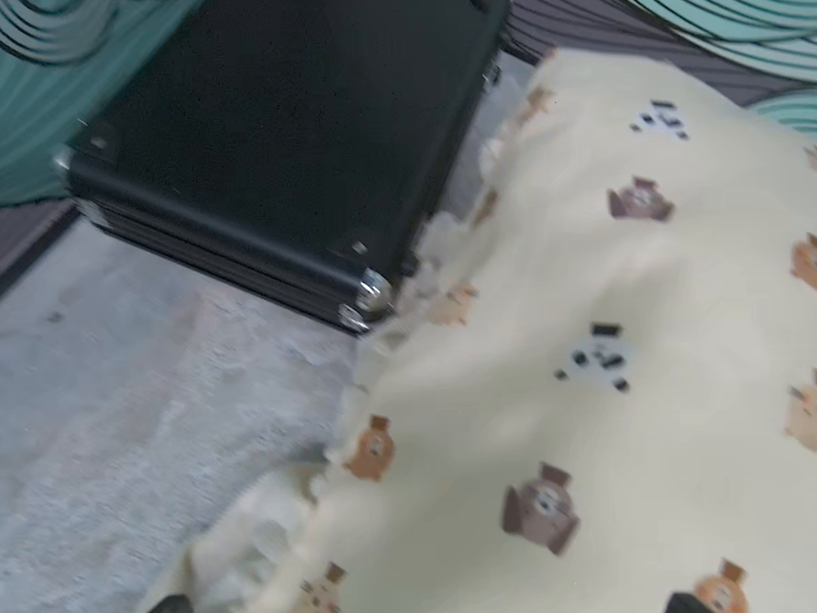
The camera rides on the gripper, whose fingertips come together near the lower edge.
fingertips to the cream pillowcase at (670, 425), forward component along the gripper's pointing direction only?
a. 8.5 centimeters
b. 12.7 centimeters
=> a. 8.5 centimeters
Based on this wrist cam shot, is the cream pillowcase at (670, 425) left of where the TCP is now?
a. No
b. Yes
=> a. No
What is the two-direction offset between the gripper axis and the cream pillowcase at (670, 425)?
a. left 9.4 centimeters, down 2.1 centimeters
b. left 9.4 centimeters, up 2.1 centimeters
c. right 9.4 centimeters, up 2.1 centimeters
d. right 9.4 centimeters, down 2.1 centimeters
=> d. right 9.4 centimeters, down 2.1 centimeters
